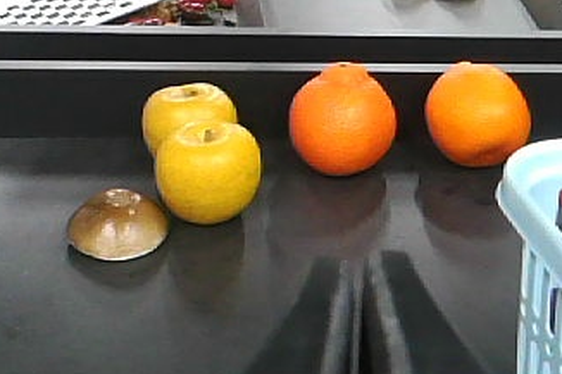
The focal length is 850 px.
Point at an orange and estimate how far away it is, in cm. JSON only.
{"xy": [340, 111], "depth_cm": 70.7}
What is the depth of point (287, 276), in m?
0.596
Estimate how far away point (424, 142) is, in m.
0.814
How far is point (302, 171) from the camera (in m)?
0.743
